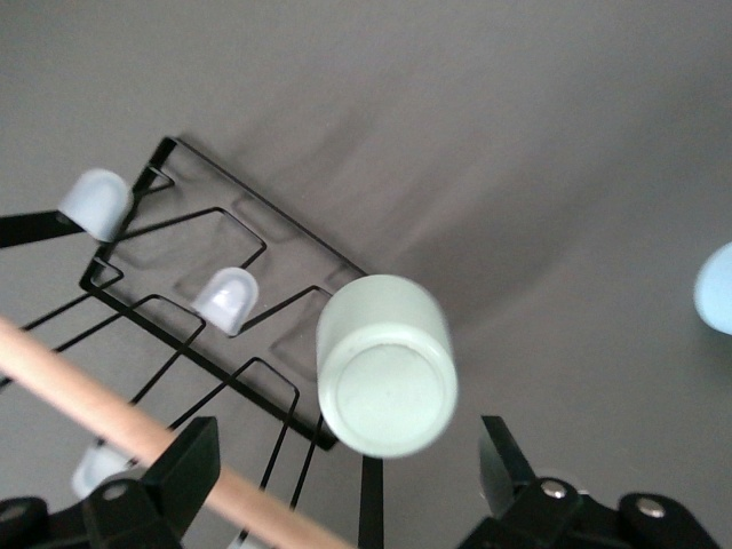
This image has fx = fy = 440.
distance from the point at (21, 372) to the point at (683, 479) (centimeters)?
46 centimeters
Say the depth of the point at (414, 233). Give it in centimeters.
32 centimeters
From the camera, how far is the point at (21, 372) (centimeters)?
15 centimeters
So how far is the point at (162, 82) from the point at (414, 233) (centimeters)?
20 centimeters
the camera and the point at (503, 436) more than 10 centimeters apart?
yes
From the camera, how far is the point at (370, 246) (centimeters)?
33 centimeters
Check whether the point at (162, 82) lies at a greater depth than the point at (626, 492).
no
